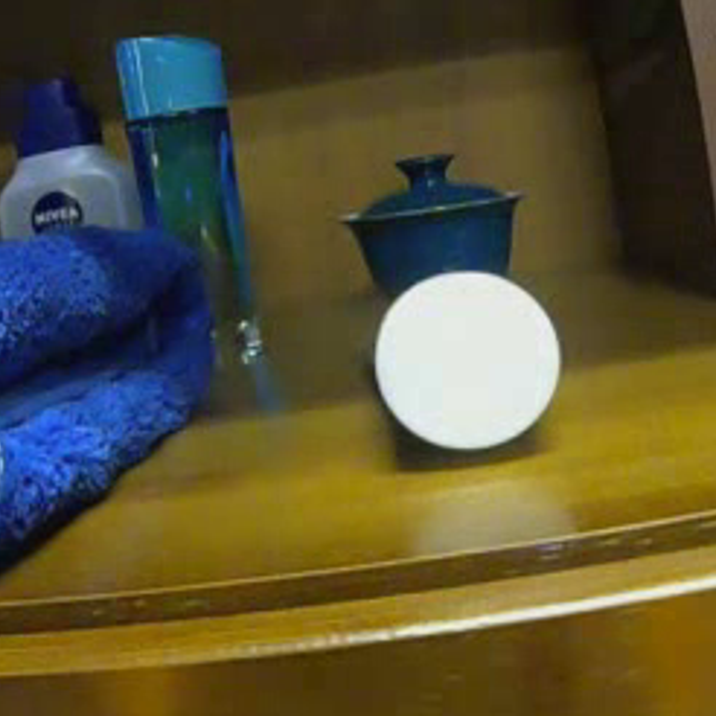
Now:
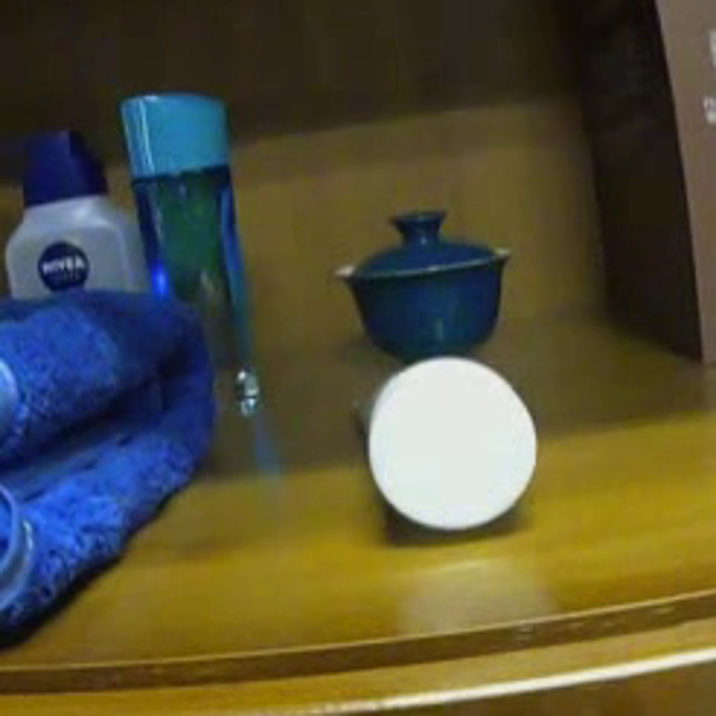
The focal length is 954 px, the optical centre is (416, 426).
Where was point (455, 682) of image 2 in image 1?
[475, 608]
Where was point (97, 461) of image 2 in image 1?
[84, 393]
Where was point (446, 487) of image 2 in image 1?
[460, 405]
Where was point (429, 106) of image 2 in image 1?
[433, 55]
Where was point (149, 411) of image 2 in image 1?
[143, 350]
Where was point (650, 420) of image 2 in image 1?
[673, 349]
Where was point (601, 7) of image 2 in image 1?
out of view
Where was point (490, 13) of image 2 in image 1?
out of view
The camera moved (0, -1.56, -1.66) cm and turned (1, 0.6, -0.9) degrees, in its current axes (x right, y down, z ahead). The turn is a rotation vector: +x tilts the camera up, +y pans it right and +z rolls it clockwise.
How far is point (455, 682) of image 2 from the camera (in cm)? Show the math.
Match in image 1: (475, 608)
Lens distortion: too large to triangulate
Estimated depth ≈ 15.2 cm
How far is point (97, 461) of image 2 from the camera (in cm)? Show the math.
Match in image 1: (84, 393)
Lens distortion: too large to triangulate
Estimated depth ≈ 22.7 cm
